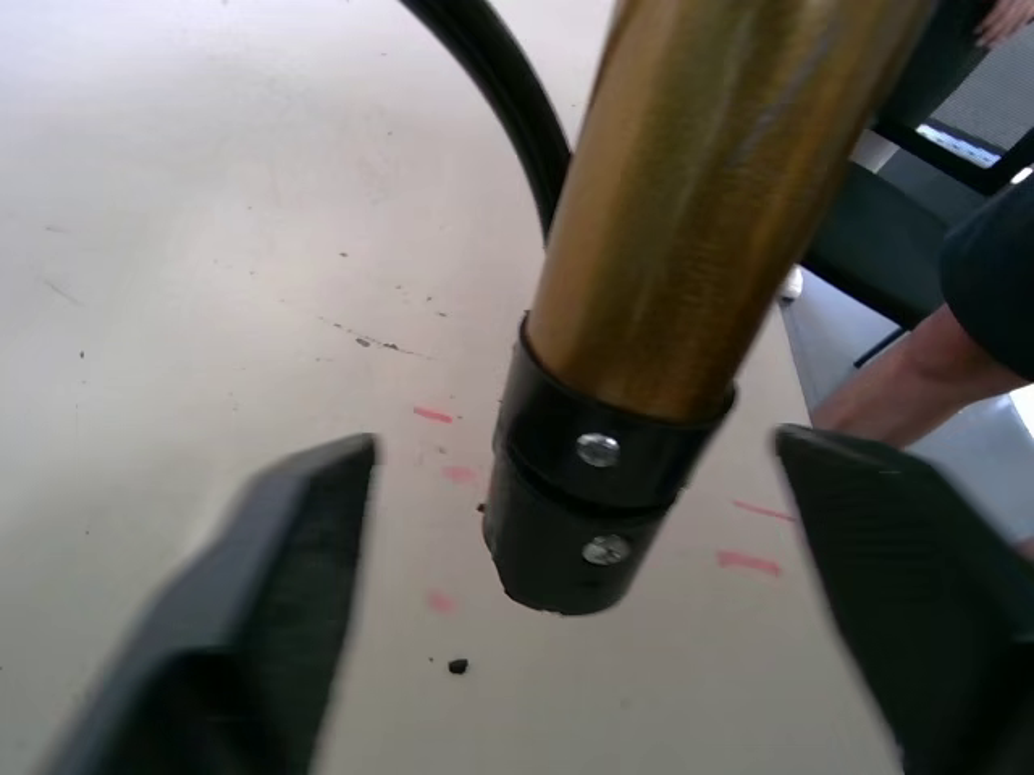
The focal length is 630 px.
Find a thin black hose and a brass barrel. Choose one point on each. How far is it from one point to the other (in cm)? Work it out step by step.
Thin black hose: pixel (469, 28), depth ≈ 8.1 cm
Brass barrel: pixel (731, 108), depth ≈ 6.6 cm
Gap across the image ≈ 3.3 cm
Depth gap = 8.1 - 6.6 = 1.5 cm
Straight-line distance = √(gap across the image² + depth gap²) = √(3.3² + 1.5²) = 3.6 cm
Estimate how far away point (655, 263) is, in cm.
7.4
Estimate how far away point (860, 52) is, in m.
0.063
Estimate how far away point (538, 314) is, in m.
0.086
